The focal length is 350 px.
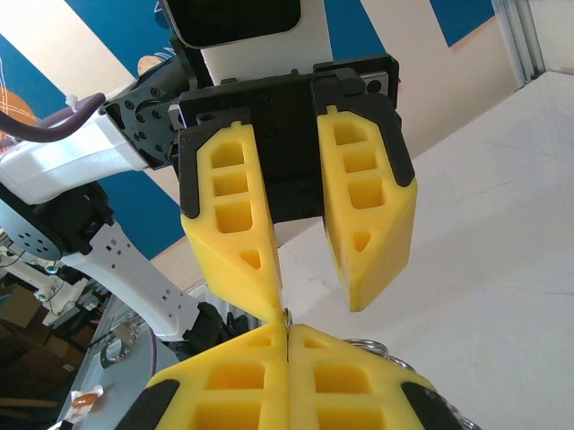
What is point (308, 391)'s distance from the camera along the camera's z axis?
0.061 m

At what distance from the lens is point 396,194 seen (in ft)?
0.341

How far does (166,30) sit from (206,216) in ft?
2.086

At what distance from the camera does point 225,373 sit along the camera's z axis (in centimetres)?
7.1

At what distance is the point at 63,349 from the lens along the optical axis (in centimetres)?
256.2

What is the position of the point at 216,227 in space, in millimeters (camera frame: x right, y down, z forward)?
(-20, 4, 103)

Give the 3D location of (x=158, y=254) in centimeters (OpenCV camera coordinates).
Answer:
(-30.7, 9.6, 85.0)

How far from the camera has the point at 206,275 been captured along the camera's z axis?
0.109 metres

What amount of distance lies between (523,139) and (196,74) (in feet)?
1.931

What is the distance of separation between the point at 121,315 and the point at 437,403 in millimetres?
1119

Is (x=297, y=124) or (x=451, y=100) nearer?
(x=297, y=124)

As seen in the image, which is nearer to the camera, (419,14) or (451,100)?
(419,14)

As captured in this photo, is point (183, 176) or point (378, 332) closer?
point (183, 176)

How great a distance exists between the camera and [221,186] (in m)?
0.113

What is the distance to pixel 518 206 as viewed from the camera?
0.499 meters

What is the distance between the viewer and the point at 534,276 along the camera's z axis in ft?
1.374

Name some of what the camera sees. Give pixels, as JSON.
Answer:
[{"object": "keyring", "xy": [287, 317]}]

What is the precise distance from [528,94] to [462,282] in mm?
430
